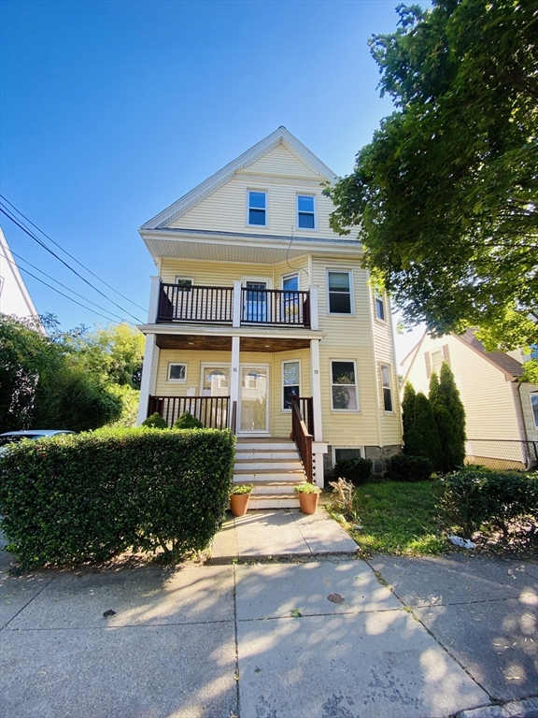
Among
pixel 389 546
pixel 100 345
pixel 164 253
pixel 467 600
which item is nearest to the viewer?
pixel 467 600

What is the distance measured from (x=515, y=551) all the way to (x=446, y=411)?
7.30 metres

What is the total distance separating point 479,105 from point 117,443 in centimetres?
680

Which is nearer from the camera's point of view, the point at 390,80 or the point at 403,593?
the point at 403,593

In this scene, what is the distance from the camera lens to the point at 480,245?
5918 millimetres

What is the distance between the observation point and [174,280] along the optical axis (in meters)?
10.0

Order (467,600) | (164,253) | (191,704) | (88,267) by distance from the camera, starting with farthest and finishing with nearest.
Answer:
(88,267) > (164,253) > (467,600) > (191,704)

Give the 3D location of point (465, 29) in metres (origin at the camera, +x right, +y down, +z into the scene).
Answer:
(2.58, -4.31, 3.84)

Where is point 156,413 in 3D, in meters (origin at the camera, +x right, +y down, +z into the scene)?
(-2.73, 1.32, 7.11)

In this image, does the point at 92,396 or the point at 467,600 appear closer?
the point at 467,600

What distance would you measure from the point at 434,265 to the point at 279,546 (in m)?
6.32

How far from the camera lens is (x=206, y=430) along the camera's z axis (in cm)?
418

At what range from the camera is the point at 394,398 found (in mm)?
10172

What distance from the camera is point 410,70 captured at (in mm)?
4855

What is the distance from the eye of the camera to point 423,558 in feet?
13.5

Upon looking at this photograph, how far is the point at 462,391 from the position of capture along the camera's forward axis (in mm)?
15242

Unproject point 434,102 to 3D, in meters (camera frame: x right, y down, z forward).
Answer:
(2.55, -3.95, 4.52)

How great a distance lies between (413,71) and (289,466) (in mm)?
7894

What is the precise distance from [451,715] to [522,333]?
9005 millimetres

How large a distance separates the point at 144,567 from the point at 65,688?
69.0 inches

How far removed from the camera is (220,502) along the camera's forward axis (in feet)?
12.7

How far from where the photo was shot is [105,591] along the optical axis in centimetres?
327
